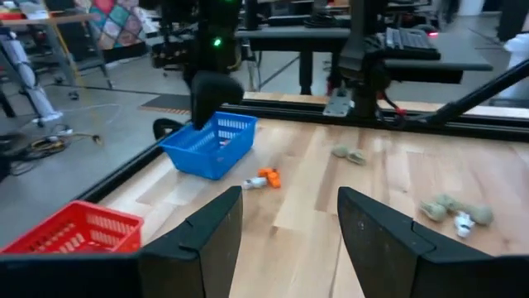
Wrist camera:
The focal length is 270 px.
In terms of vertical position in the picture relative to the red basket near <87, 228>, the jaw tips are further up.
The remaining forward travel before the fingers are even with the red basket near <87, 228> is 17.9 cm.
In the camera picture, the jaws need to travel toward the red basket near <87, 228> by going down.
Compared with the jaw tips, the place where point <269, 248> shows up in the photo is lower.
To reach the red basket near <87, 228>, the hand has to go left.
